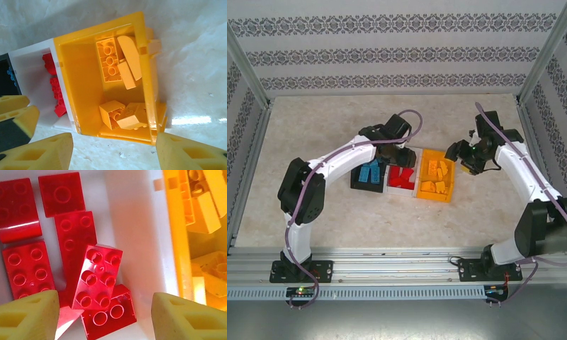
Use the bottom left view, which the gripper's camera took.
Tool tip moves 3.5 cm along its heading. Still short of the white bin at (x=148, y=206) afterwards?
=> Yes.
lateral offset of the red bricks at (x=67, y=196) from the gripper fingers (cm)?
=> Left: 3.0 cm.
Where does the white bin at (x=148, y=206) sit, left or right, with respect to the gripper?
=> Right.
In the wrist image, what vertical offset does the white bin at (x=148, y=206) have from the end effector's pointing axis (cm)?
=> Up: 2.9 cm.
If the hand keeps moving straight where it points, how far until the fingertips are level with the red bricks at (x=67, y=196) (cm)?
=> 8.2 cm.
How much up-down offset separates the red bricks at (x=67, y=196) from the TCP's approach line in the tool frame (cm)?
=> Up: 2.6 cm.
